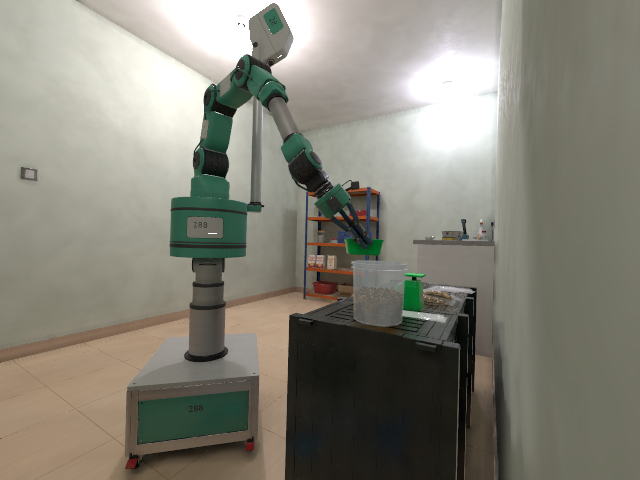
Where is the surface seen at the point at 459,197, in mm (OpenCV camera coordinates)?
(1736, -529, 3508)

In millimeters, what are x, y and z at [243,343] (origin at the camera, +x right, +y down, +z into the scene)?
(-407, 551, 1501)

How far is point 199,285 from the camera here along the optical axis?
4.234ft

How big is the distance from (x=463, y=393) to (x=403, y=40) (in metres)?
2.810

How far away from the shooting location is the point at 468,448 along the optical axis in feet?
3.986

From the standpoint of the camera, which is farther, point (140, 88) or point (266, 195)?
point (266, 195)

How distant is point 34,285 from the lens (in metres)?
2.035

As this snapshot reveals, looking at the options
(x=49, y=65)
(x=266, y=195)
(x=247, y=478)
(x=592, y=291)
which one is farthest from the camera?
(x=266, y=195)

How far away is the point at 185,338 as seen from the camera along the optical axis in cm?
155.2

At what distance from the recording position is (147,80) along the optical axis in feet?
8.754

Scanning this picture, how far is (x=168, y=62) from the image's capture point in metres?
2.836

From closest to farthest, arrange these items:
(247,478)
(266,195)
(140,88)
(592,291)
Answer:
(592,291)
(247,478)
(140,88)
(266,195)

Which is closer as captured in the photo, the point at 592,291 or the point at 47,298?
the point at 592,291

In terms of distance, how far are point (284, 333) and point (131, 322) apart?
1404mm

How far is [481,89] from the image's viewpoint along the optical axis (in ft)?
10.837

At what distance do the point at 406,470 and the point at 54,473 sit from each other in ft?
4.124

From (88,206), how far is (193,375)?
1.977 metres

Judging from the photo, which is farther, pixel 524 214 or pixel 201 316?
pixel 201 316

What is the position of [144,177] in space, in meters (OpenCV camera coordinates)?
(-1.659, -0.591, 2.664)

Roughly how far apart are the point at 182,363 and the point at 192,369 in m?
0.087

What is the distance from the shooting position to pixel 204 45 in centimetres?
267.5

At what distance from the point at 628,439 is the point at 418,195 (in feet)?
12.845

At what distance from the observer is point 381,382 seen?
803 millimetres
